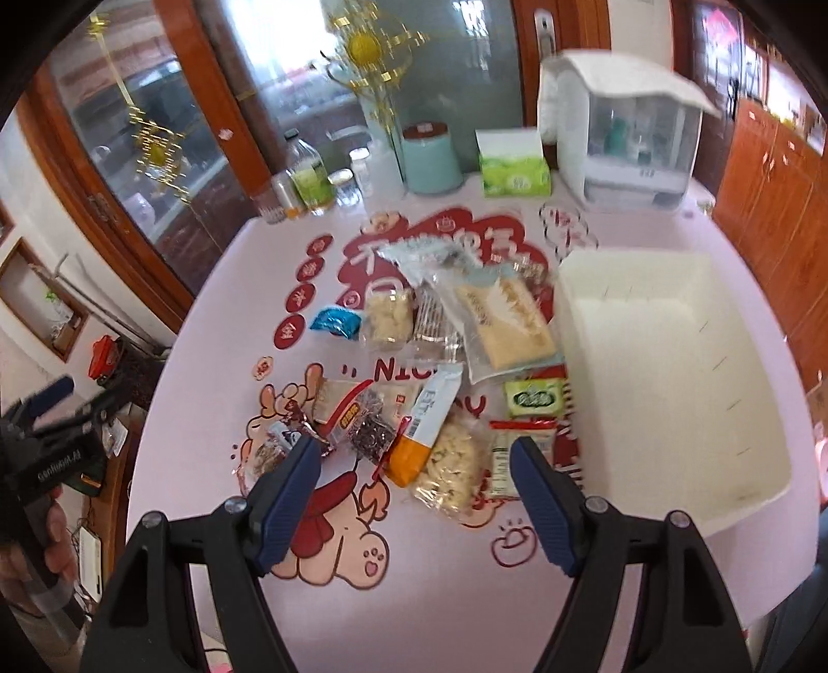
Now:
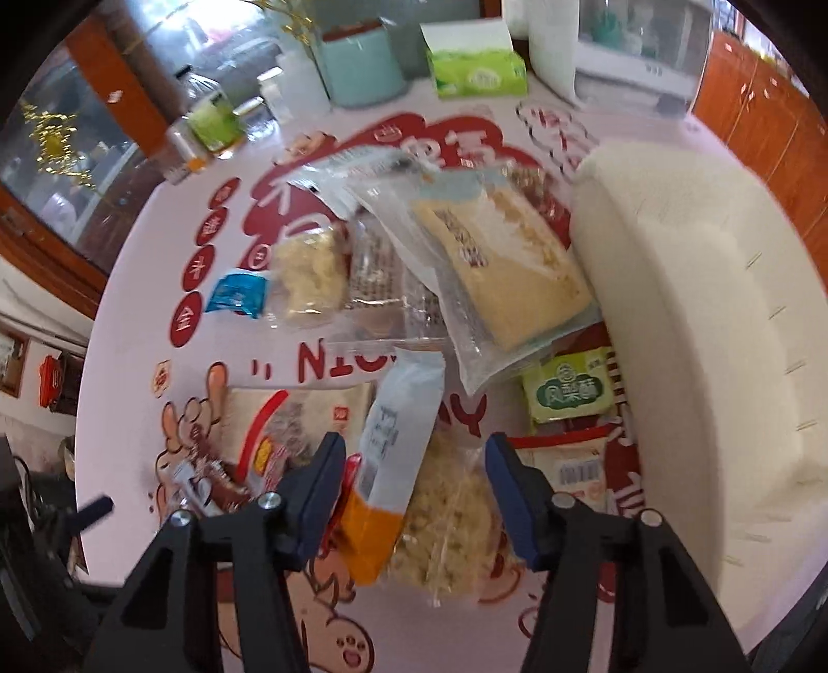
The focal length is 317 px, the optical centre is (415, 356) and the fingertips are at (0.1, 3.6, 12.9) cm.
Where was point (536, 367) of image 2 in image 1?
[514, 382]
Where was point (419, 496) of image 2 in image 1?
[439, 443]
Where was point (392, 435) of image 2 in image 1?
[431, 402]
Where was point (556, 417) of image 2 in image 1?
[524, 412]
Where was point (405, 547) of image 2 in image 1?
[427, 472]
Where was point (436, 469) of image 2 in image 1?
[450, 430]
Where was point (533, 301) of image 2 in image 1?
[515, 345]
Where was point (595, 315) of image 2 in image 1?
[559, 359]
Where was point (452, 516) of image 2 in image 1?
[456, 455]
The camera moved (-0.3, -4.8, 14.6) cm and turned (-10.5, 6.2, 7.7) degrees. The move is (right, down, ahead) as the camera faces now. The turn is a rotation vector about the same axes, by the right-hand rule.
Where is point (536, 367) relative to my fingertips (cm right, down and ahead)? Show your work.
Match in image 1: (514, 382)
Lens distortion: small
Corrected for the turn = (514, 382) rotated by (10.5, -6.2, -7.7) degrees = (477, 313)
Shift in x = 477 - 536 = -59 px
Pixels from centre = 477 - 415 = 62 px
Depth = (focal length · move right - pixels from centre · move ahead) / shift = (317 · (-0.3) - 62 · 14.6) / (-59) = (-95.1 - 905.2) / (-59) = -1000.3 / (-59) = 17.0 cm
Right of the camera ≈ 6.8 cm
Down from the camera ≈ 0.6 cm
From the fingertips = (right, down, depth) - fingertips = (6.8, 0.6, 17.0) - (0.1, 3.6, 12.9) = (6.7, -3.0, 4.1) cm
Between the fingers? no
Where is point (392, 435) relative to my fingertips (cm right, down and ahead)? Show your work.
Match in image 1: (431, 402)
Lens distortion: small
Corrected for the turn = (431, 402) rotated by (10.5, -6.2, -7.7) degrees = (399, 343)
Shift in y = 343 - 435 = -92 px
Pixels from centre = 343 - 356 = -13 px
Depth = (focal length · move down - pixels from centre · move ahead) / shift = (317 · (-4.8) - (-13) · 14.6) / (-92) = (-1521.6 - (-189.8)) / (-92) = -1331.8 / (-92) = 14.5 cm
Right of the camera = (x - centre x) · depth / focal length = (392 - 415) · 14.5 / 317 = -1.1 cm
Down from the camera = (y - centre y) · depth / focal length = (435 - 356) · 14.5 / 317 = 3.6 cm
From the fingertips = (right, down, depth) - fingertips = (-1.1, 3.6, 14.5) - (0.1, 3.6, 12.9) = (-1.2, 0.0, 1.6) cm
Between the fingers? no
